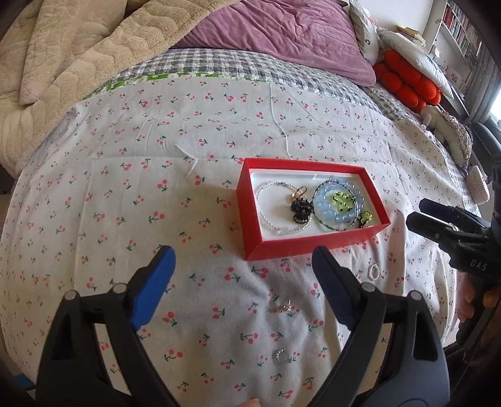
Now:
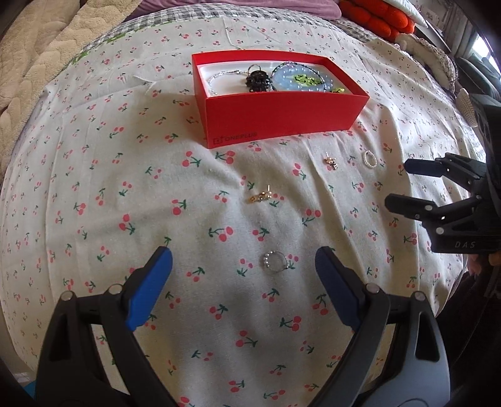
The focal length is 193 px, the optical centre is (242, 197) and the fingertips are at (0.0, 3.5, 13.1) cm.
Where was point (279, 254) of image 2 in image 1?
[287, 351]
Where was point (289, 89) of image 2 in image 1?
[326, 217]
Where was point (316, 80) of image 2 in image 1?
[350, 197]
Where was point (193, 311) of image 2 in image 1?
[223, 387]
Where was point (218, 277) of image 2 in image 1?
[243, 367]
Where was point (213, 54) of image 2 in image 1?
[265, 160]
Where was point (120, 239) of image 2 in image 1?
[162, 327]
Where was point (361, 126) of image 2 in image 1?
[375, 238]
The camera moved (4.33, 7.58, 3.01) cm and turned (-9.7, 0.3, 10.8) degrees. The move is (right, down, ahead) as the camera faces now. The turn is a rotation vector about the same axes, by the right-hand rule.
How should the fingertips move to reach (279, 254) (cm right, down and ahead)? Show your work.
Match in image 1: (287, 351)
Lens distortion: too large to triangulate
Depth ~ 13.9 cm
Right of the camera ~ 2.8 cm
Down from the camera ~ 4.2 cm
From the fingertips = (right, down, depth) - fingertips = (2.8, 4.2, 13.9) - (0.0, 3.5, 13.1) = (2.8, 0.7, 0.8) cm
Between the fingers? maybe
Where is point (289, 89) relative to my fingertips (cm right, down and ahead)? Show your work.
Match in image 1: (326, 217)
Lens distortion: too large to triangulate
Depth ~ 16.5 cm
Right of the camera ~ 4.7 cm
Down from the camera ~ -10.7 cm
From the fingertips = (right, down, depth) - fingertips = (4.7, -10.7, 16.5) - (0.0, 3.5, 13.1) = (4.7, -14.2, 3.4) cm
Between the fingers? no
